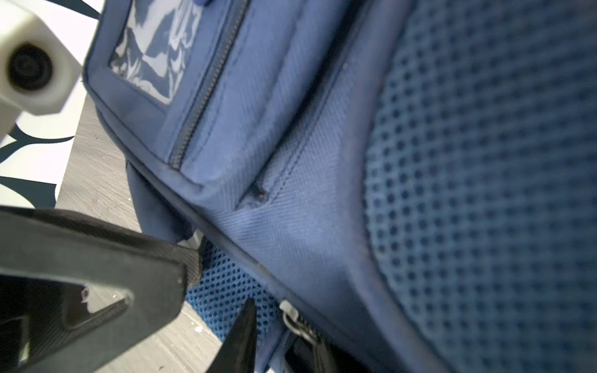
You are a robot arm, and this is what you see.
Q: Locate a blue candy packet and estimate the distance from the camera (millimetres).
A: Blue candy packet not found.
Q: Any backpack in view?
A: Yes.
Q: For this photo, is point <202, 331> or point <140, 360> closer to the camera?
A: Point <202, 331>.
